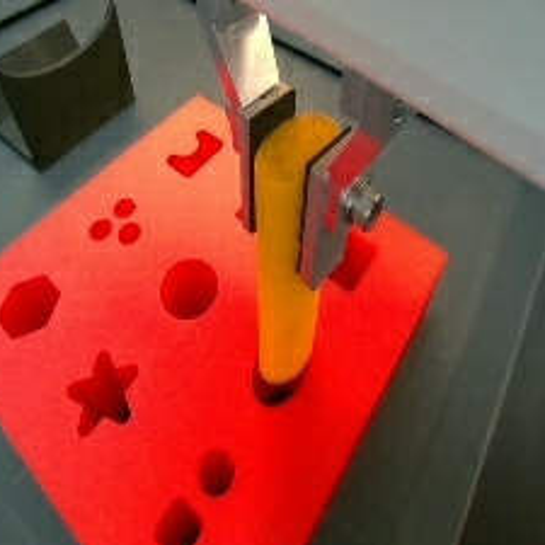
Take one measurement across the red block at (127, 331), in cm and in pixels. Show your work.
Actual span ≈ 22.9 cm
Opposite edges: (3, 254), (342, 466)
Span in the image = √((342 - 3)² + (466 - 254)²) = 400 px
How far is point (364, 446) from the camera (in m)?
0.238
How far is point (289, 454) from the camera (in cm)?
18.5
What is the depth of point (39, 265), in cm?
23.8
